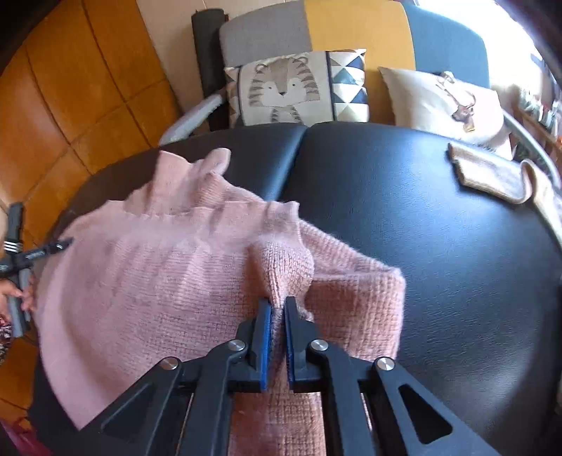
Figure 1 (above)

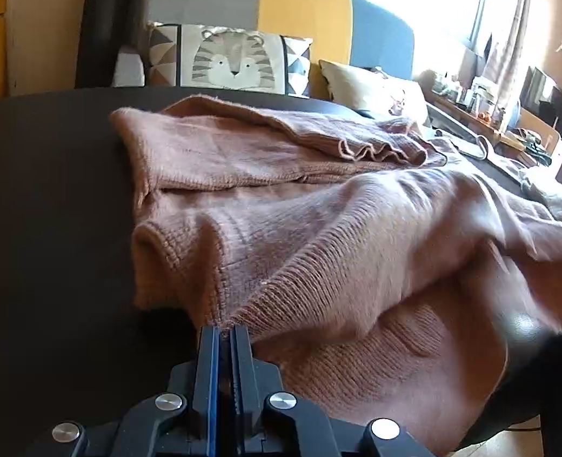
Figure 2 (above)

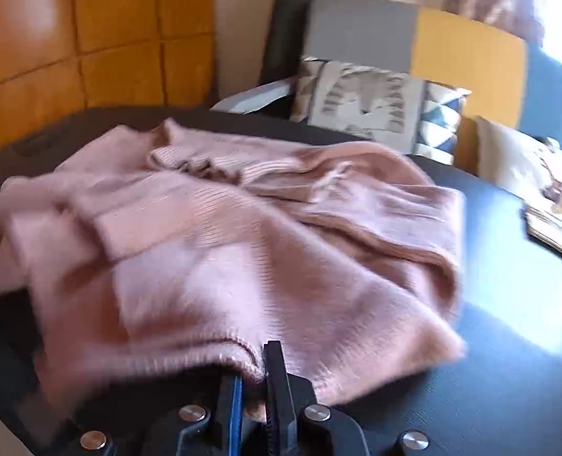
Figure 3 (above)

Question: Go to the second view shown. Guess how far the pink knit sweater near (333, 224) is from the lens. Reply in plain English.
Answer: The distance from the camera to the pink knit sweater near (333, 224) is 6.2 in.

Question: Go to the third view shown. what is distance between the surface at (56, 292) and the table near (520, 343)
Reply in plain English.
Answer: The estimated distance from the table near (520, 343) to the surface at (56, 292) is 13.4 in.

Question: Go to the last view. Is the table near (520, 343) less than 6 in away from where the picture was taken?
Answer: no

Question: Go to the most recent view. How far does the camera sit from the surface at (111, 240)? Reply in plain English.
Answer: By my estimate, the surface at (111, 240) is 6.3 in from the camera.

